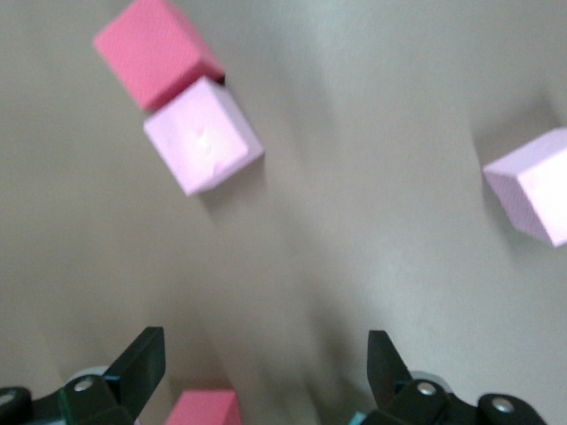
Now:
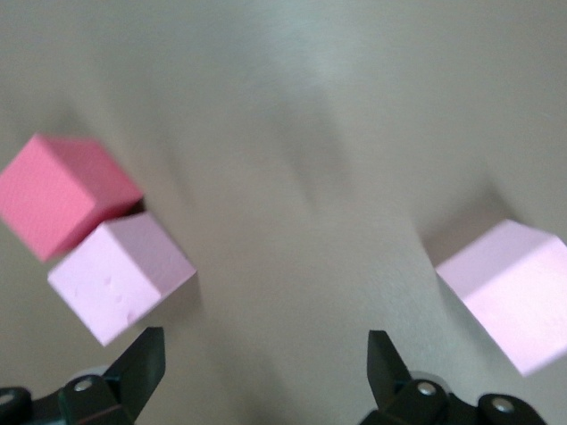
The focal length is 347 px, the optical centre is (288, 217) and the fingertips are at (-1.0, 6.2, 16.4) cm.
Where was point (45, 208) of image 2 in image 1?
[152, 56]
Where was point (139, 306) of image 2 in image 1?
[226, 157]
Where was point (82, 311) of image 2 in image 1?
[172, 160]
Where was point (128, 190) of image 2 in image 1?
[216, 62]
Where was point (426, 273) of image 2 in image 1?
[473, 172]
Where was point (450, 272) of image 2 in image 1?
[498, 167]
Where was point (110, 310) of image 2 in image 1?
[198, 160]
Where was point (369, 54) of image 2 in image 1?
out of view
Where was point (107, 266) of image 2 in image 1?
[201, 118]
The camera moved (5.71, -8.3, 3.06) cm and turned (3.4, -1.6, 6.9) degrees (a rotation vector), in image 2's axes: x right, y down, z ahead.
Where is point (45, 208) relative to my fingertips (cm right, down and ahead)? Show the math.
Match in image 1: (152, 56)
Lens distortion: small
With the camera's turn undone = (152, 56) rotated by (-3.4, 1.6, -6.9) degrees = (150, 98)
Shift in y = 98 - 208 = -110 px
Pixels from centre = 98 - 217 = -119 px
Depth = (focal length * move down - pixels from centre * move ahead) / shift = (347 * (-8.3) - (-119) * 3.06) / (-110) = (-2880.1 - (-364.14)) / (-110) = -2515.96 / (-110) = 22.9 cm
Right of the camera ~ -16.2 cm
Down from the camera ~ -0.6 cm
Offset = (right, down, depth) - fingertips = (-16.2, -0.6, 22.9) - (-1.0, 6.2, 16.4) = (-15.2, -6.8, 6.5) cm
If I closed now, would that point be between the fingertips? no
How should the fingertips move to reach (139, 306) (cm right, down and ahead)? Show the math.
Match in image 1: (226, 157)
Lens distortion: small
With the camera's turn undone = (226, 157) rotated by (-3.4, 1.6, -6.9) degrees = (231, 185)
Shift in y = 185 - 306 = -121 px
Pixels from centre = 185 - 217 = -32 px
Depth = (focal length * move down - pixels from centre * move ahead) / shift = (347 * (-8.3) - (-32) * 3.06) / (-121) = (-2880.1 - (-97.92)) / (-121) = -2782.18 / (-121) = 23.0 cm
Right of the camera ~ -10.0 cm
Down from the camera ~ 6.0 cm
Offset = (right, down, depth) - fingertips = (-10.0, 6.0, 23.0) - (-1.0, 6.2, 16.4) = (-9.0, -0.2, 6.6) cm
If I closed now, would that point be between the fingertips? no
